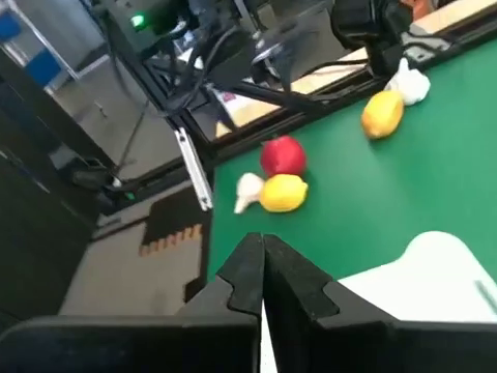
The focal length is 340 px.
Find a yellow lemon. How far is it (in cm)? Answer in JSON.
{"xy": [286, 188], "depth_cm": 45.5}
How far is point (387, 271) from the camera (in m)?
0.297
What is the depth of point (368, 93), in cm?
57.1
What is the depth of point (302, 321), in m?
0.066
